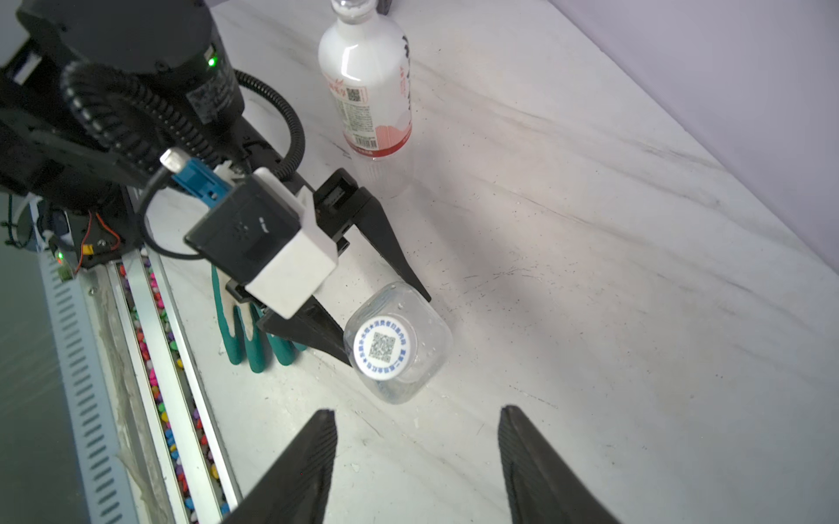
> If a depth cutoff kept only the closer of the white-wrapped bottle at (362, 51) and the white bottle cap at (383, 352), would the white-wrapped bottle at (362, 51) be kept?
no
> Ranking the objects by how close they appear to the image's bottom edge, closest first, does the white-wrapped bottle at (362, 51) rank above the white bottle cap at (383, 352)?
no
